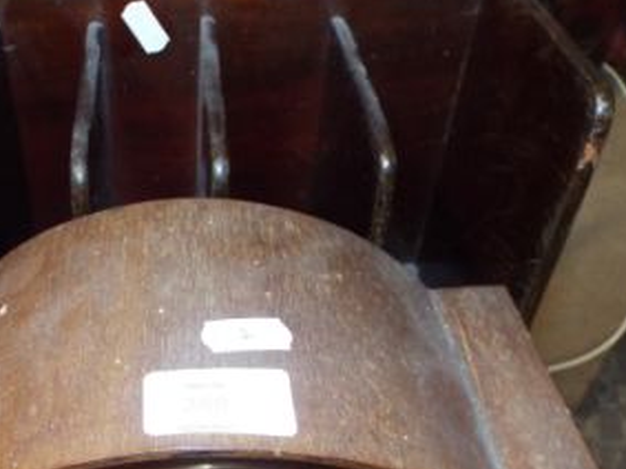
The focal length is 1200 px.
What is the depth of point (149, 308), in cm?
43.6
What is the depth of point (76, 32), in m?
0.620
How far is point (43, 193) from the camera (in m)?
0.715
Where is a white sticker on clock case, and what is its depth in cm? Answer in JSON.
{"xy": [217, 401], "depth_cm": 39.9}
